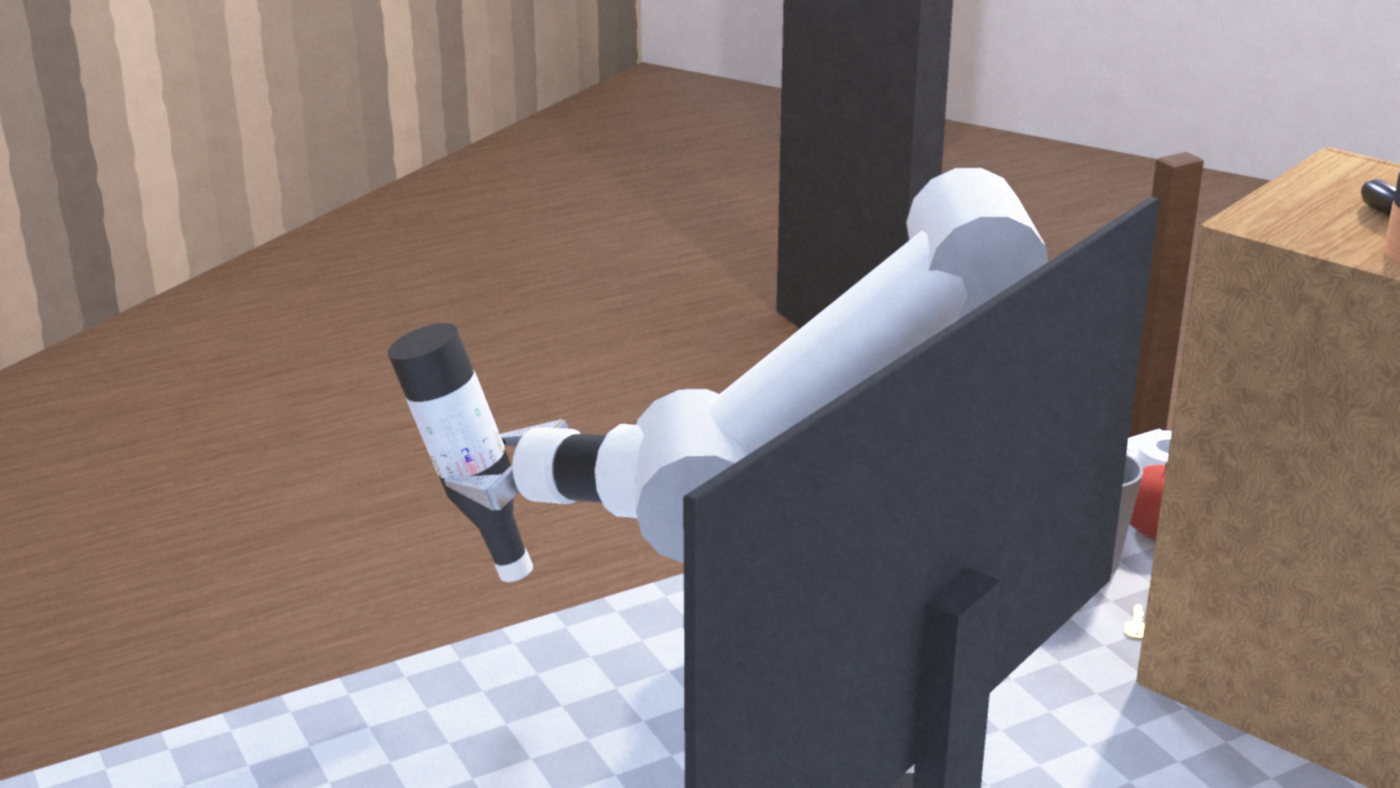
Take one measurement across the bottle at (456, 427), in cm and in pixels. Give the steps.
Physical size ≈ 23.7 cm
Edges: (417, 329), (517, 579)
Apparent size = √((517 − 417)² + (579 − 329)²) = 269 px
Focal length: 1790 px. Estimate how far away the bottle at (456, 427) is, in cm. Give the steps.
Distance from the camera = focal length × physical size / apparent size = 1790 × 23.7 / 269 = 157.7 cm
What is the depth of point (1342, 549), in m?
1.389
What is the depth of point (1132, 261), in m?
1.301
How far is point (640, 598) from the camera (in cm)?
168.8
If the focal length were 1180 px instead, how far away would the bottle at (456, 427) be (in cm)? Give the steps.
Distance from the camera = focal length × physical size / apparent size = 1180 × 23.7 / 269 = 104.0 cm
